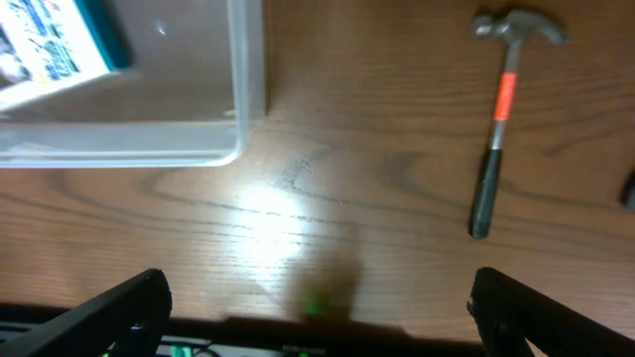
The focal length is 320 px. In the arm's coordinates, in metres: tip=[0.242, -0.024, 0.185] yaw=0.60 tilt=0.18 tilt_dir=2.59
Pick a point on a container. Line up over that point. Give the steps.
Container: at (171, 114)
Spot straight below the gripper: (332, 157)
Offset right in the picture ≈ -0.145 m
Offset up in the picture ≈ 0.036 m
Picture right, in the arm's axes = (cos(yaw), sin(yaw)) = (cos(0.60), sin(0.60)) = (0.825, 0.565)
Picture up, in the arm's axes = (-sin(yaw), cos(yaw)) = (-0.565, 0.825)
Move = offset right × picture right + offset up × picture up = -0.145 × (0.825, 0.565) + 0.036 × (-0.565, 0.825) = (-0.140, -0.052) m
New position = tip + move = (0.242, -0.024) + (-0.140, -0.052) = (0.102, -0.076) m
Distance to move = √((-0.140)² + (-0.052)²) = 0.149 m
Lined up already (within 0.02 m)? 0.149 ≥ 0.02, so no
